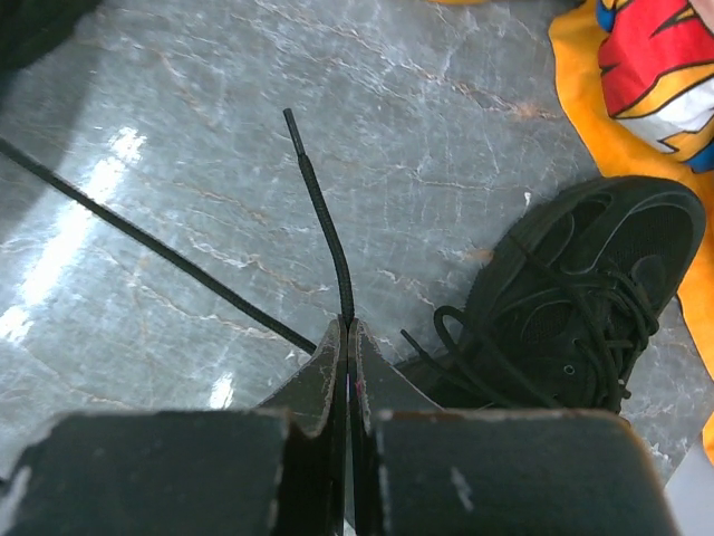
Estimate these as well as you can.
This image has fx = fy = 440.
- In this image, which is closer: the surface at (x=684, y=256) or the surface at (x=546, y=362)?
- I'd say the surface at (x=546, y=362).
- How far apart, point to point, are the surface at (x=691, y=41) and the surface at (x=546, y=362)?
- Around 173 millimeters.
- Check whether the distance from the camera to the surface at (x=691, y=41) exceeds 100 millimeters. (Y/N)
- Y
